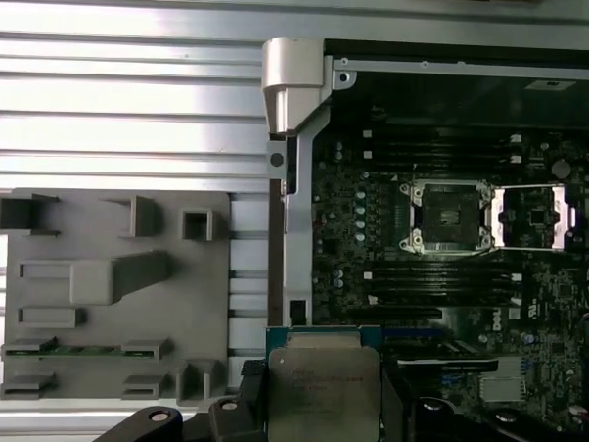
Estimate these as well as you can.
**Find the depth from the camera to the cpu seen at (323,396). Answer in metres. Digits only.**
0.146

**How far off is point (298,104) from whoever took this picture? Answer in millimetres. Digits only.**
236

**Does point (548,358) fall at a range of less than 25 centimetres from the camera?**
no

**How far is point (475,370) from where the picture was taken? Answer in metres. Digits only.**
0.314

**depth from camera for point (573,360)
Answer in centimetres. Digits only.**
38.7

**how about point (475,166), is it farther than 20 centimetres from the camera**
yes

